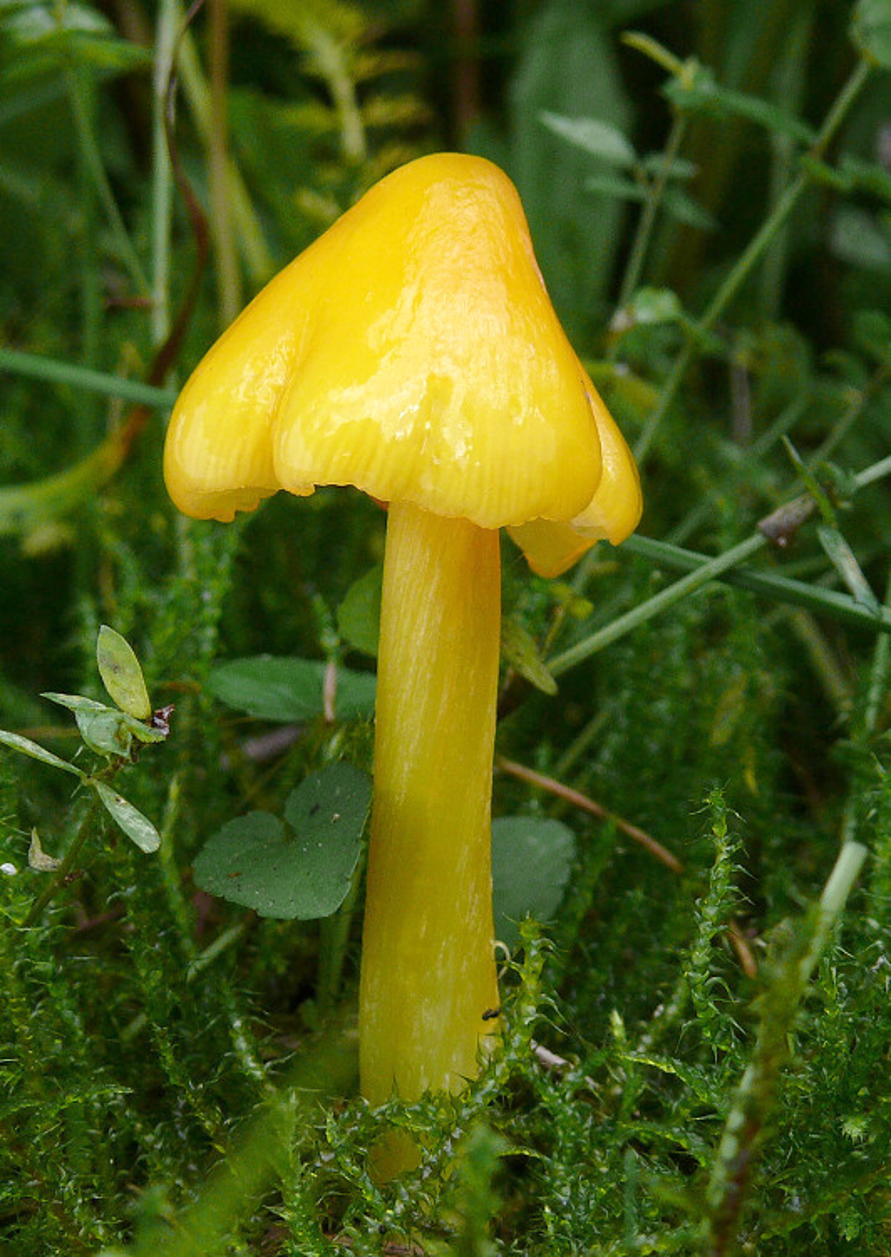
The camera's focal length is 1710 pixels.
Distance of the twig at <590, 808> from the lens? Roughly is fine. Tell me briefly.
Approximately 0.18 metres.

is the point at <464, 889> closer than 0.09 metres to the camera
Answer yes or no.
no

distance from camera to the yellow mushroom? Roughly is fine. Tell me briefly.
0.13 metres from the camera.

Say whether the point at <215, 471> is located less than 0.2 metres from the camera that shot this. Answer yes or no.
yes

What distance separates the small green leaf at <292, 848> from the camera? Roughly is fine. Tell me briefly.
Depth: 0.15 metres.

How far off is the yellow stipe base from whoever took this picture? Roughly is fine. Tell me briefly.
0.14 metres from the camera.

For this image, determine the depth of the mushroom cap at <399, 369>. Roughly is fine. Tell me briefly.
Roughly 0.13 metres.

